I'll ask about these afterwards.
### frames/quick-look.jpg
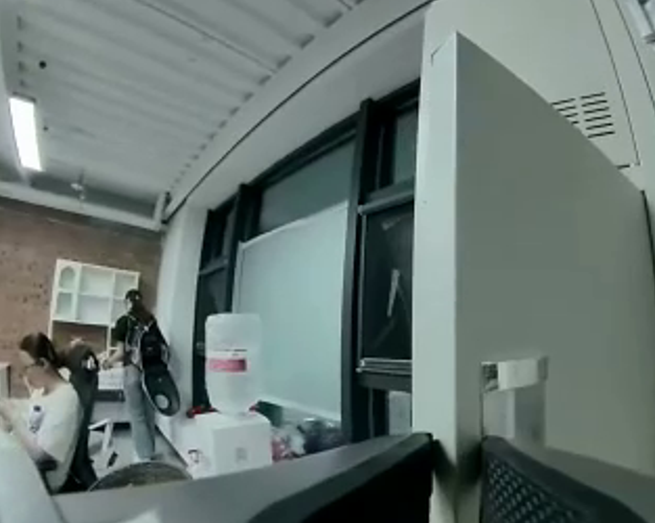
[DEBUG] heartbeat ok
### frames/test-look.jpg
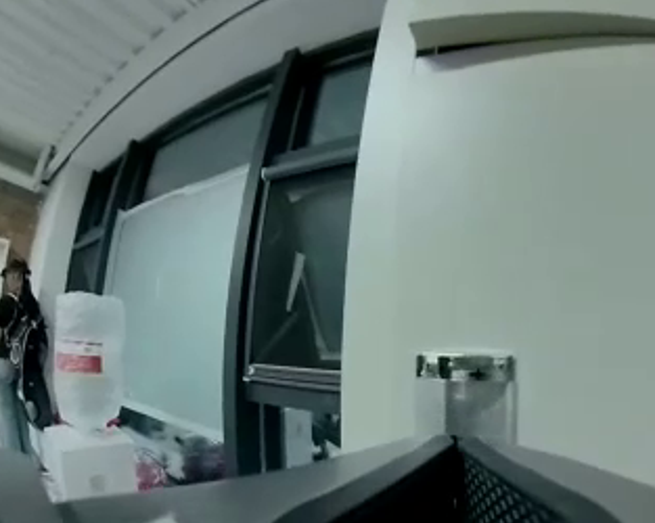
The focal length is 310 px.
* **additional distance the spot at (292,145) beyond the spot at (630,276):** 142 centimetres
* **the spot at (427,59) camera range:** 17 centimetres
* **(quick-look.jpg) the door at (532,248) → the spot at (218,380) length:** 158 centimetres
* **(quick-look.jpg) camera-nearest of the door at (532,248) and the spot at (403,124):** The door at (532,248)
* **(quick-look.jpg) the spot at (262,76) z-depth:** 219 centimetres
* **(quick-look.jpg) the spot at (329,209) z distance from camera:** 202 centimetres
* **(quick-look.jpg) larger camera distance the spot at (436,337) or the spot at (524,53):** The spot at (524,53)
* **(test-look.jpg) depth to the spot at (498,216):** 13 centimetres
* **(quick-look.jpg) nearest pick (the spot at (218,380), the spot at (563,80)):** The spot at (563,80)
